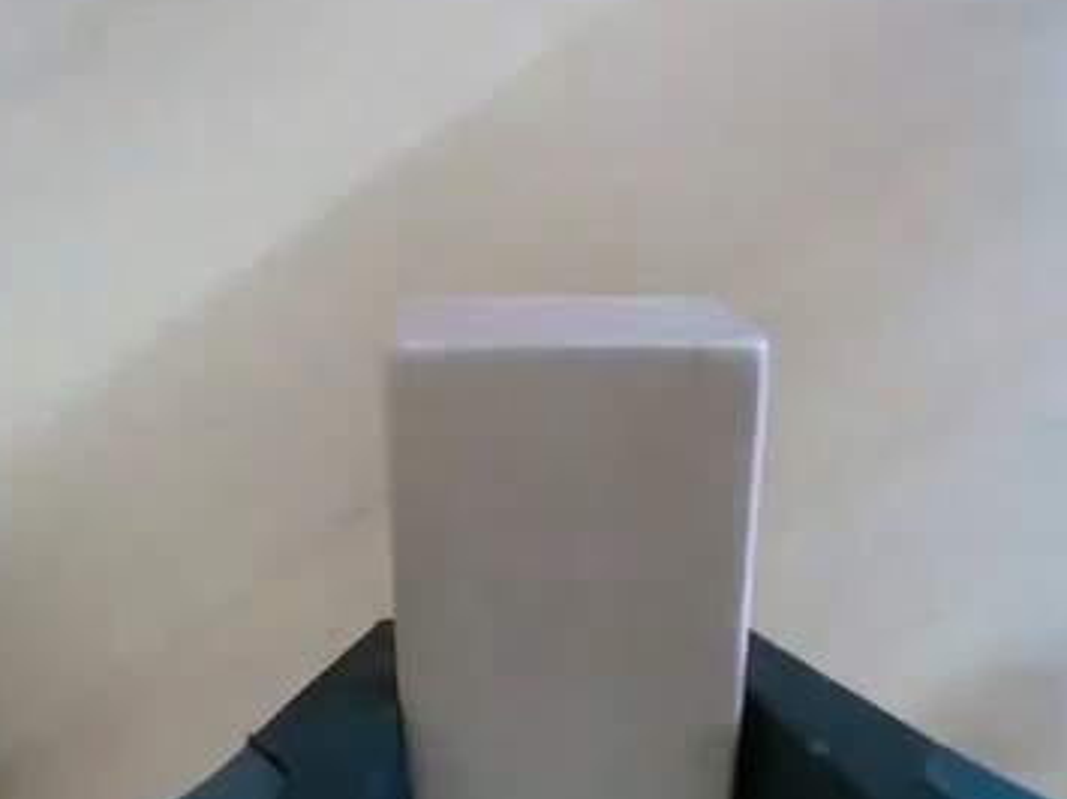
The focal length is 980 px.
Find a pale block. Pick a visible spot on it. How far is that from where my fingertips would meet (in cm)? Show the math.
Where the fingertips would meet: at (544, 678), depth ≈ 11.0 cm
Pale block: at (575, 401), depth ≈ 7.6 cm
Ahead = object depth − fingertip depth = 7.6 − 11.0 = -3.4 cm
Right of the fingertips ≈ -0.1 cm
Down from the fingertips ≈ -2.7 cm
Distance = √(ahead² + right² + down²) = √((-3.4)² + (-0.1)² + (-2.7)²) = 4.3 cm
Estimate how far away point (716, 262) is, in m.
0.17
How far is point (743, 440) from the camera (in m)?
0.08
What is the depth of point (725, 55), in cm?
16.2
